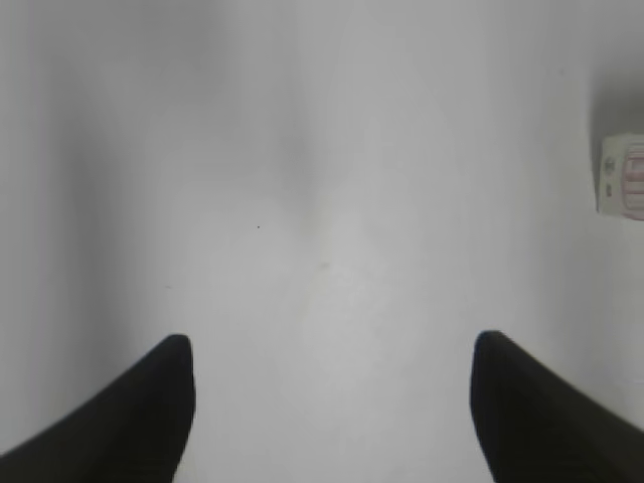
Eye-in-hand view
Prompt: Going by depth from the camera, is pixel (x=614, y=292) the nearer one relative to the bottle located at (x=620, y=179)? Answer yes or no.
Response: no

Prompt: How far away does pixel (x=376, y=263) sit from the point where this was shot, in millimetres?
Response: 330

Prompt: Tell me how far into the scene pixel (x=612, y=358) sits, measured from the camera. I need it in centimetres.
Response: 35.4

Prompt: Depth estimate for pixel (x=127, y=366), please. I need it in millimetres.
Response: 321

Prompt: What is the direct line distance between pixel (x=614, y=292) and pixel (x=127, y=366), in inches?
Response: 13.1

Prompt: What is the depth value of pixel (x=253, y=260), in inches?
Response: 12.6

